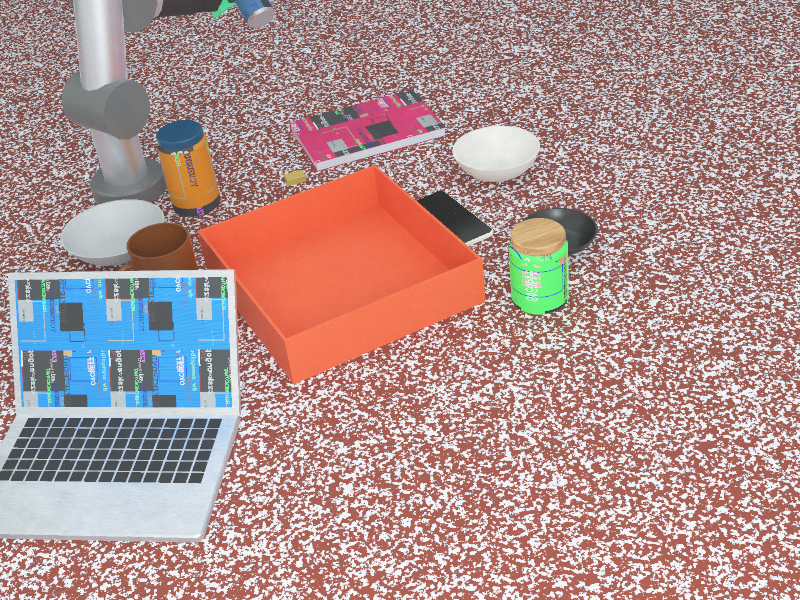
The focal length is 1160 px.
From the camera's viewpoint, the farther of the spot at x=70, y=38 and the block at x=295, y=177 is the spot at x=70, y=38.
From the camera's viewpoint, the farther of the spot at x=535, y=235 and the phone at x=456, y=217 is the phone at x=456, y=217.
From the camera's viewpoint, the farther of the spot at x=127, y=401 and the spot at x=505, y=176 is the spot at x=505, y=176.
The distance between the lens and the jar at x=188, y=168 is 1.84 m.
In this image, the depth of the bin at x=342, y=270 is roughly 1.73 m.
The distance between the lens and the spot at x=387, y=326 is 1.58 m.
